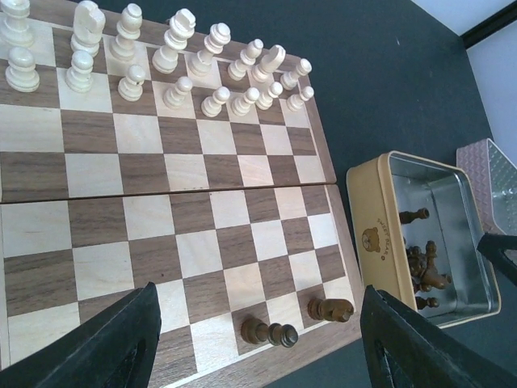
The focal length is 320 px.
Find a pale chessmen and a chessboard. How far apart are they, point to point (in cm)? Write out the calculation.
Pale chessmen: at (182, 23), depth ≈ 20.7 cm
Chessboard: at (70, 145), depth ≈ 19.4 cm
Offset across the image ≈ 10.5 cm
Depth offset = 20.7 - 19.4 = 1.3 cm
Distance = √(offset across the image² + depth offset²) = √(10.5² + 1.3²) = 10.6 cm
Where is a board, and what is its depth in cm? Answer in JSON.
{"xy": [223, 267], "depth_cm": 22.9}
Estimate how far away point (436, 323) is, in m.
0.337
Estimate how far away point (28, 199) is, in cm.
17.5
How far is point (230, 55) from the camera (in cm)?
28.8
